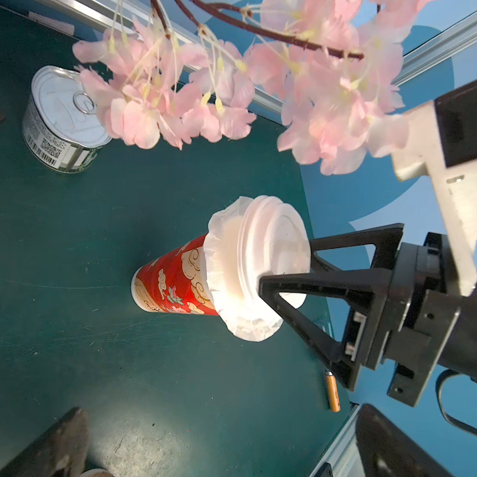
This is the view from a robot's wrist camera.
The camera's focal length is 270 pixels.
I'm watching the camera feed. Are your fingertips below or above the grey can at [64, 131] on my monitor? Below
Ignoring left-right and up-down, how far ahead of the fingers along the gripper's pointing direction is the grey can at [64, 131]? Roughly 0.209 m
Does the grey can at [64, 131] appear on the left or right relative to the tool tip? Left
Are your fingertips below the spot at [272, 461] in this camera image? No
